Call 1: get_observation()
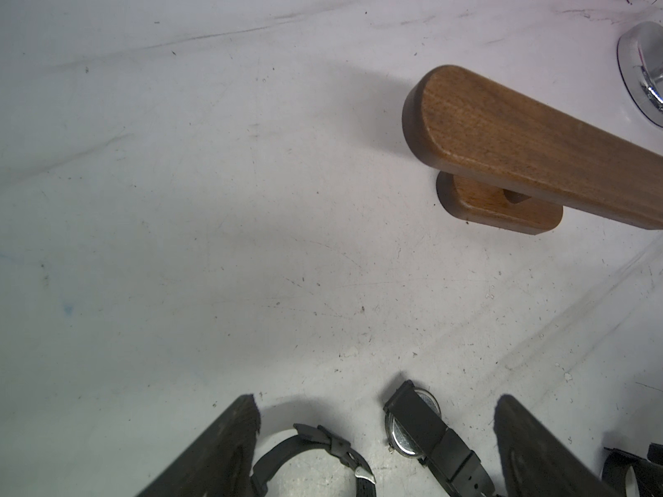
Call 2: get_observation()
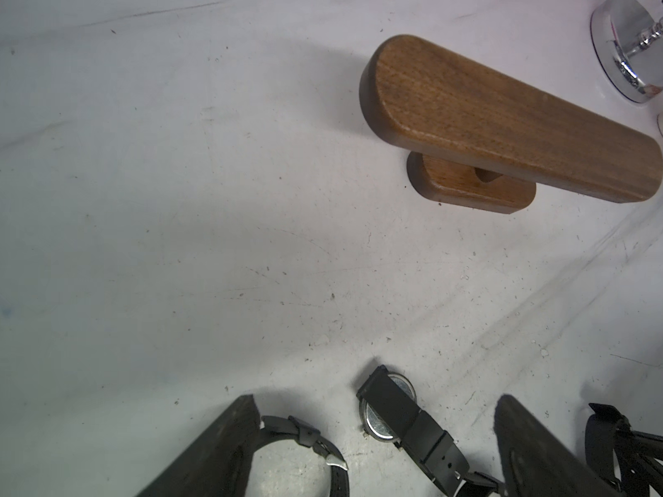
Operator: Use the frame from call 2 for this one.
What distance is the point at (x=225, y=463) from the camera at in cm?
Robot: 8.2
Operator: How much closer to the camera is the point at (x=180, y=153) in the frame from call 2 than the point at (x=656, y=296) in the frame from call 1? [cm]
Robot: 8.9
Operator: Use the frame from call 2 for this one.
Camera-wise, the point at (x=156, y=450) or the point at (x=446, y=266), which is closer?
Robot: point at (x=156, y=450)
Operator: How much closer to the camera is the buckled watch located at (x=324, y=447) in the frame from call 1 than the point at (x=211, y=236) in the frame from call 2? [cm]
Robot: 2.5
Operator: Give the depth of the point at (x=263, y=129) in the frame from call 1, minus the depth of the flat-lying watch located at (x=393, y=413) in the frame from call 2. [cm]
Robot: 3.2
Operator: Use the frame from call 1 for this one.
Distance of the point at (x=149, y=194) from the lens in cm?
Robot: 17.7
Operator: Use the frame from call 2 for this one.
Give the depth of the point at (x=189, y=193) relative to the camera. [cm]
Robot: 18.0
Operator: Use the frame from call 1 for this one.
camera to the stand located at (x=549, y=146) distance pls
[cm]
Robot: 14.7
